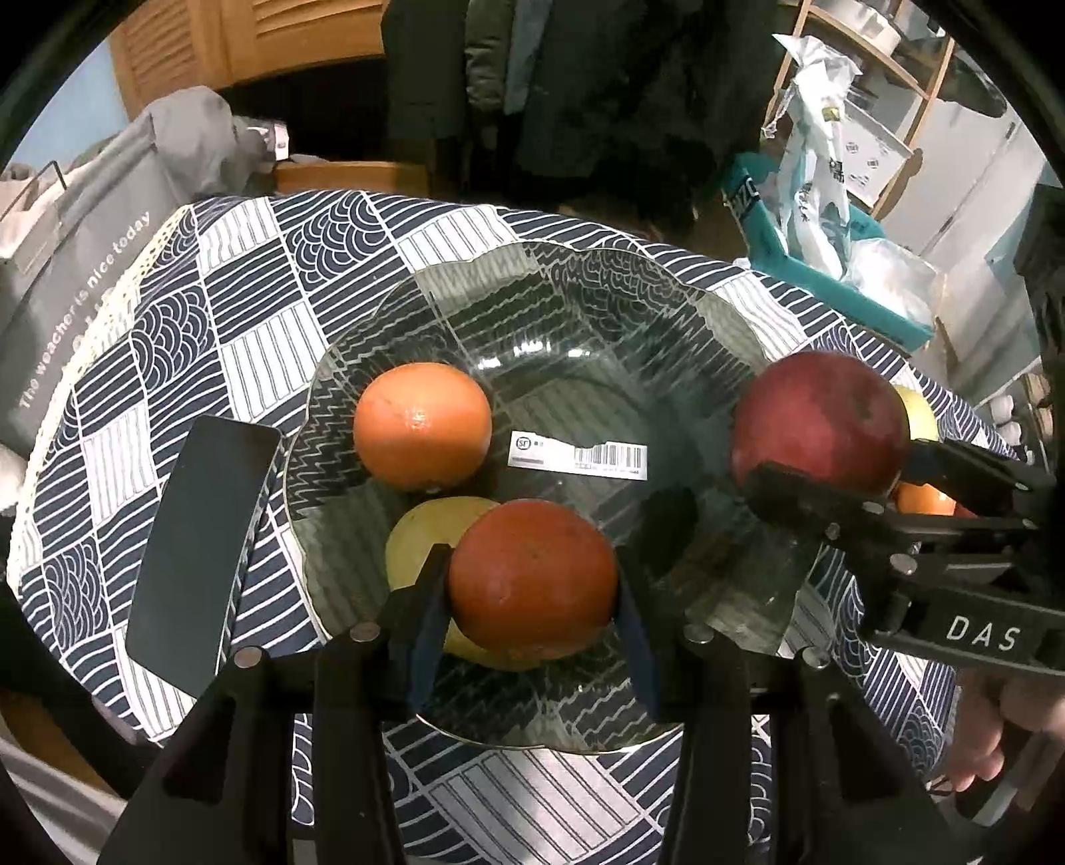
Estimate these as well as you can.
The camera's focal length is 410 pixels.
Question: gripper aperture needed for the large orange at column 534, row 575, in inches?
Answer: 1.7 in

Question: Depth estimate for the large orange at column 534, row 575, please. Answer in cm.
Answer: 9.2 cm

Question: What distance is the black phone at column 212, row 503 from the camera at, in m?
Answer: 0.175 m

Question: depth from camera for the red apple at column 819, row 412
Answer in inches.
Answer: 4.2 in

